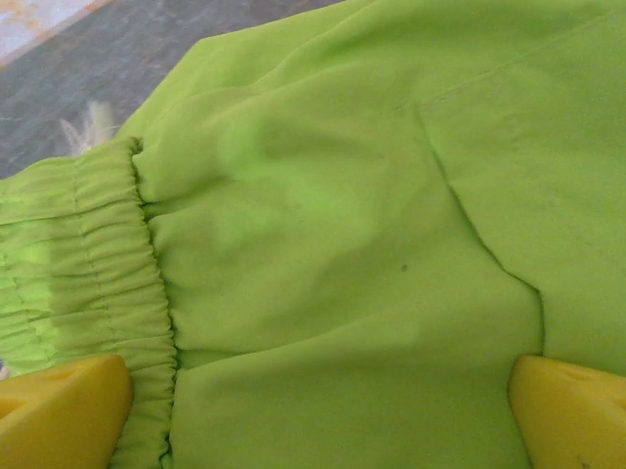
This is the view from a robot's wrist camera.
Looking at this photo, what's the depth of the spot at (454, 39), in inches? 4.4 in.
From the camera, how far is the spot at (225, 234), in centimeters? 10.0 cm.
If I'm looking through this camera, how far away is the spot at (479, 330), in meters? 0.088 m.
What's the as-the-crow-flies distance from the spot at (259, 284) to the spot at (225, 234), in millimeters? 16 mm.
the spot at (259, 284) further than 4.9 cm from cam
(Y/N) Y.
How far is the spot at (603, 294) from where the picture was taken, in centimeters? 8.7 cm.
